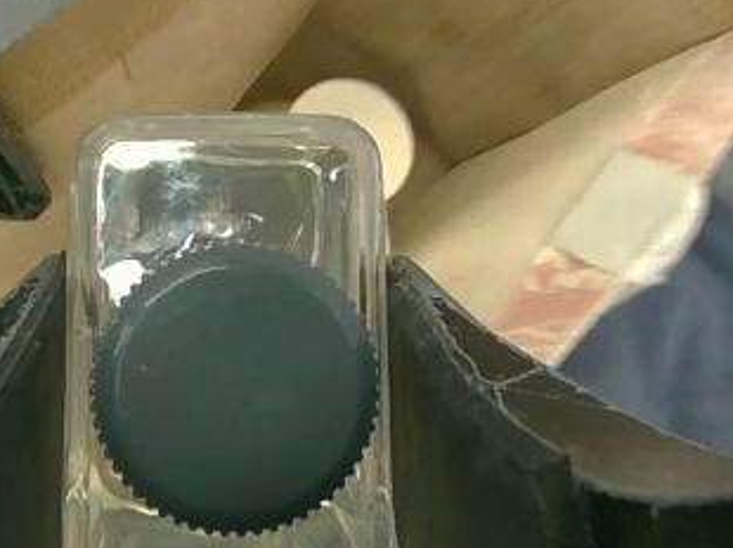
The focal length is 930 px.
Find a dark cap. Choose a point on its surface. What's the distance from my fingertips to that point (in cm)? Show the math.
Where the fingertips would meet: pixel (232, 282), depth ≈ 14.9 cm
Dark cap: pixel (235, 376), depth ≈ 11.9 cm
Forward = object depth − fingertip depth = 11.9 − 14.9 = -3.0 cm
Right of the fingertips ≈ 0.1 cm
Down from the fingertips ≈ 0.9 cm
Distance = √(forward² + right² + down²) = √((-3.0)² + 0.1² + 0.9²) = 3.1 cm
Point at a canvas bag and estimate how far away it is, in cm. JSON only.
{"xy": [578, 38], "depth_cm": 35.8}
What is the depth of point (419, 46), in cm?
44.4
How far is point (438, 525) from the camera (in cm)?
9.9
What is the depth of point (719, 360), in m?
0.475
